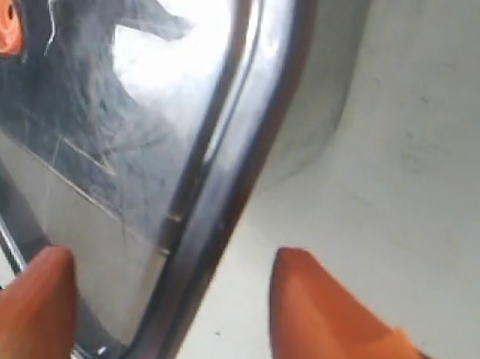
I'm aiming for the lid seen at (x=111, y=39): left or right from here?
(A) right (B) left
B
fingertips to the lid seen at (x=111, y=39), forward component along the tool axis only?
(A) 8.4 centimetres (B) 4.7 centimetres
B
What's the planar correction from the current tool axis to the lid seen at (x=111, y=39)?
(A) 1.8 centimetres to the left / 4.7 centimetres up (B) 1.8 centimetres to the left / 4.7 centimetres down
A
